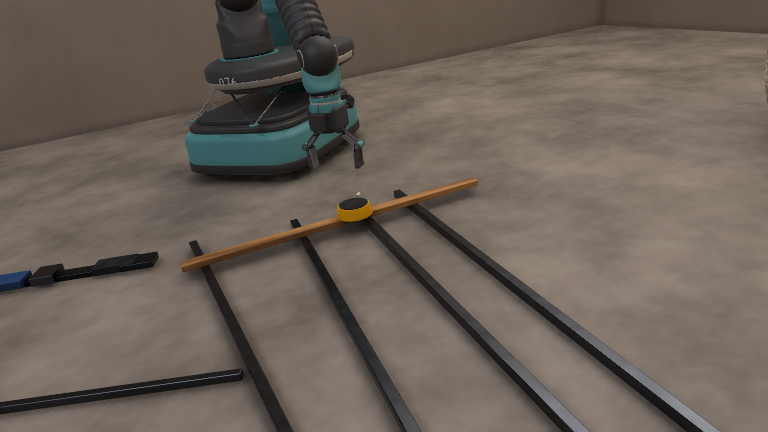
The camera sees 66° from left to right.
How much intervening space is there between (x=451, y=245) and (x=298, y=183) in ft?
2.046

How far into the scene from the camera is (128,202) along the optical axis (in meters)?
1.702

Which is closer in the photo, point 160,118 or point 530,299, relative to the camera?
point 530,299

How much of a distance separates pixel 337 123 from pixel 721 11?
2566 millimetres

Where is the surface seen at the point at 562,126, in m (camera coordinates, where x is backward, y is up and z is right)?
(-1.816, 0.277, 0.552)

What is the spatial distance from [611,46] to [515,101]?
42.39 inches

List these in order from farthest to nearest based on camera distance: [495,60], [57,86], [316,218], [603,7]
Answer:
[603,7], [495,60], [57,86], [316,218]

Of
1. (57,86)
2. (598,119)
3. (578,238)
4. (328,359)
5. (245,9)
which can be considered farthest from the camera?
(57,86)

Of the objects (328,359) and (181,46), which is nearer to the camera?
(328,359)

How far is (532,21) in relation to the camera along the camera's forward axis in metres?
3.428

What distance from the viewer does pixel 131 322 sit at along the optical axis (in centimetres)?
107.1

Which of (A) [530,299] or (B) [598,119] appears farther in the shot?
(B) [598,119]

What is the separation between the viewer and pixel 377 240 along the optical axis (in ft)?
4.098

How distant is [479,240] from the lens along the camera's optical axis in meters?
1.186

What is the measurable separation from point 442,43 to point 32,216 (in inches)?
88.92

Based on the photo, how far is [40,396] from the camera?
879 mm

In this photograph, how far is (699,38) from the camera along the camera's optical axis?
2.815m

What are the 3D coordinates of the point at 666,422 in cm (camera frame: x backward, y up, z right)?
(-69.3, -24.4, 33.3)

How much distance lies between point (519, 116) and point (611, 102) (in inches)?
12.50

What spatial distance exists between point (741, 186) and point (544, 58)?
5.801 feet

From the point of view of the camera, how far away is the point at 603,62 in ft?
8.542

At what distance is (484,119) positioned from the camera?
2.008 m

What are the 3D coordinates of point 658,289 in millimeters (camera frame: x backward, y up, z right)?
(-945, -118, 442)
